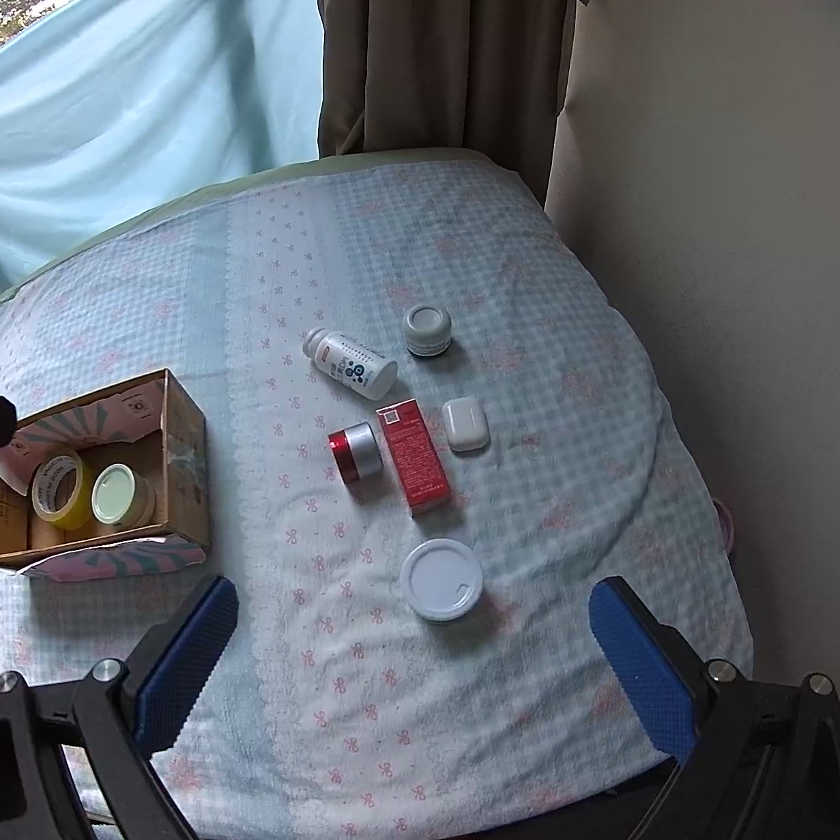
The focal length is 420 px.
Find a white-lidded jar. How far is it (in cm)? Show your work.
Location: (442, 589)
Edge pixels: (404, 599), (479, 561)
Apparent size = sqrt((479 - 404)^2 + (599 - 561)^2) = 84 px
Real size ≈ 6.8 cm
Depth = focal length * real size / apparent size = 420 * 6.8 / 84 = 34.0 cm
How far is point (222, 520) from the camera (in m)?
0.41
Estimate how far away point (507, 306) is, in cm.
49.5
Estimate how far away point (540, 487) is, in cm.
41.2
